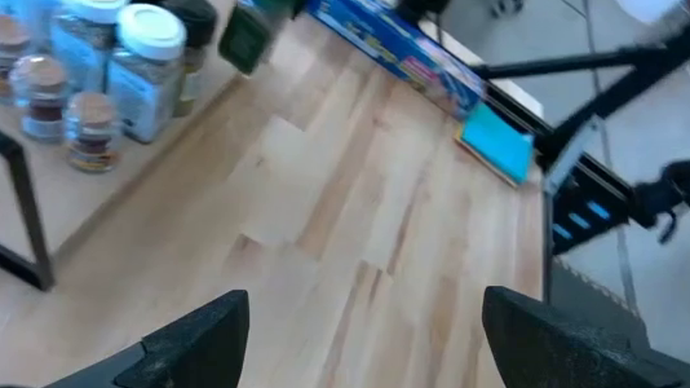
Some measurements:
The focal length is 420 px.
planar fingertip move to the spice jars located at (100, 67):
187mm left; 65mm up.
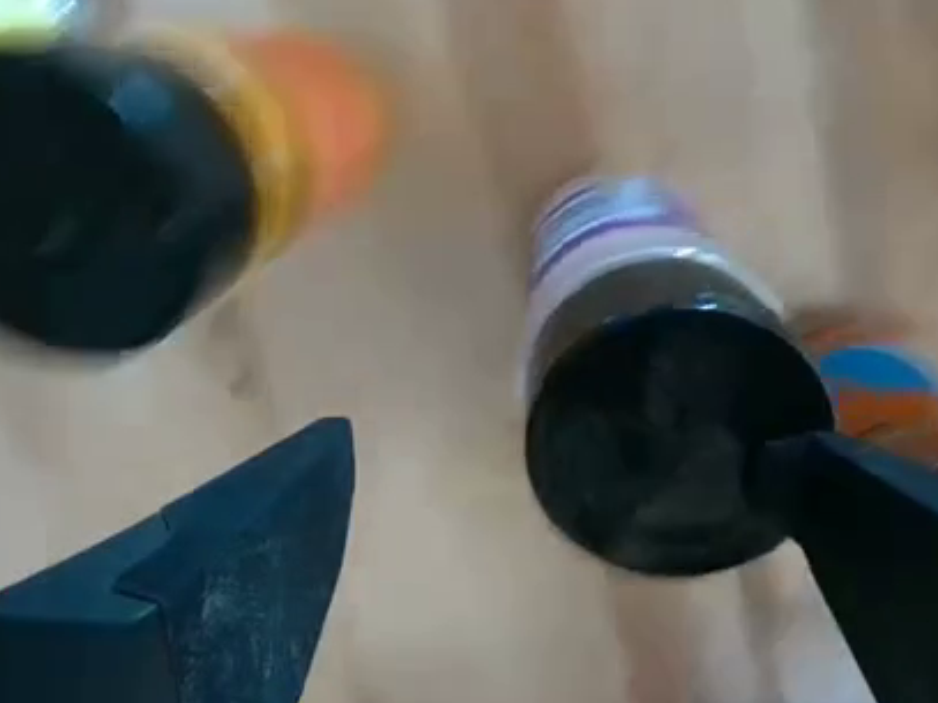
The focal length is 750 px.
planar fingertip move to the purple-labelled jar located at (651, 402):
11mm right; 7mm up.
